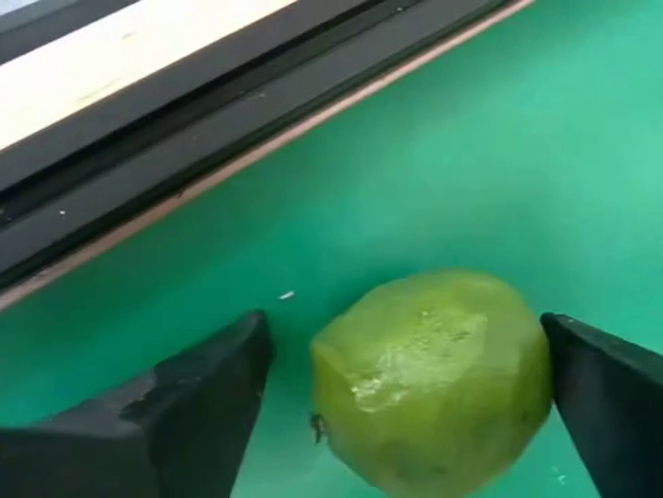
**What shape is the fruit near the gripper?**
It is roughly round, with slightly flattened sides.

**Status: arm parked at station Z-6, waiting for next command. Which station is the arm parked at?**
Station Z-6.

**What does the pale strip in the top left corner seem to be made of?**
It seems to be made of light-coloured wood.

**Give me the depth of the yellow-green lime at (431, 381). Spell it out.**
Eight centimetres.

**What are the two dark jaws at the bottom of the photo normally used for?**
Gripping and picking up objects.

